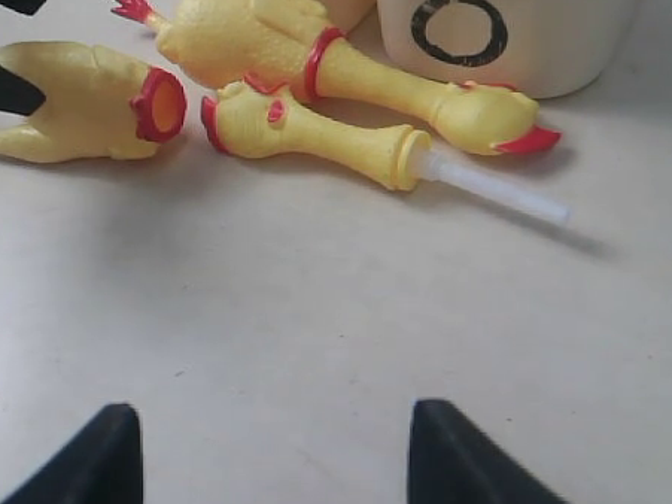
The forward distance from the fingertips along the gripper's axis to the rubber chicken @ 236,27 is 0.418 m.
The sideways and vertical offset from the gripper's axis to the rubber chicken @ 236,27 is 0.021 m left and 0.044 m up.
